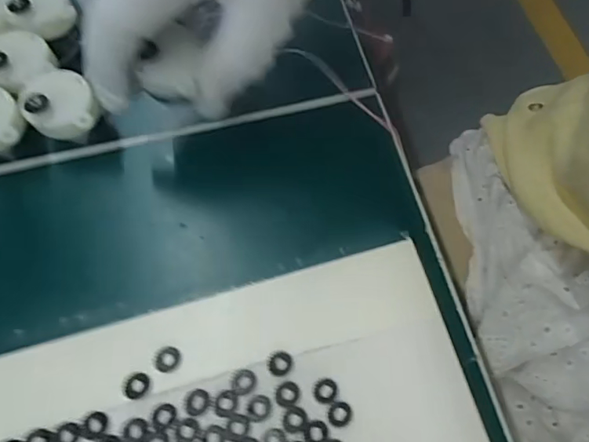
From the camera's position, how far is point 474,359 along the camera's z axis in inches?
8.74

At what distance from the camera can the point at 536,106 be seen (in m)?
0.403

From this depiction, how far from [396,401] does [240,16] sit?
0.577 ft

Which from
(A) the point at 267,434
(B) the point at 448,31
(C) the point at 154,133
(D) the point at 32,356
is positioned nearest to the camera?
(A) the point at 267,434

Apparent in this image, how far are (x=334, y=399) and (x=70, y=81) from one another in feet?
0.655

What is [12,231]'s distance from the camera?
27.8 cm

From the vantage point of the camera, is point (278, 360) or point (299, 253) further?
point (299, 253)

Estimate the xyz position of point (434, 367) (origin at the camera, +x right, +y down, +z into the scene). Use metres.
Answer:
(0.062, 0.064, 0.223)

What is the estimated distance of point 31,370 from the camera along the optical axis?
0.244m

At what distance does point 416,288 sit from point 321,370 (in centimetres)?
5.7

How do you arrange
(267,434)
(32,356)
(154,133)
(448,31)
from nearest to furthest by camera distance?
(267,434)
(32,356)
(154,133)
(448,31)

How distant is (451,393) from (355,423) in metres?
0.043

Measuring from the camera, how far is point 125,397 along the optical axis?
0.764ft

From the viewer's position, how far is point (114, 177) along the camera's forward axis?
11.27 inches

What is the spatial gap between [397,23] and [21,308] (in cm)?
122.8

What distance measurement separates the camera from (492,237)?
363 mm

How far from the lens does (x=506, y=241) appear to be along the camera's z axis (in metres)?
0.358

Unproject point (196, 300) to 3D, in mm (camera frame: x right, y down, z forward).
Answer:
(-42, 36, 249)

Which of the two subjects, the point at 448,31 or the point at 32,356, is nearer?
the point at 32,356

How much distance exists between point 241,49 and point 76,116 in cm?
9.2

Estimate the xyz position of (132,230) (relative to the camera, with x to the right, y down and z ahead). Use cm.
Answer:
(-7.5, 0.4, 27.0)

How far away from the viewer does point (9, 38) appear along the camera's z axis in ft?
0.971

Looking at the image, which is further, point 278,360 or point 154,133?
point 154,133
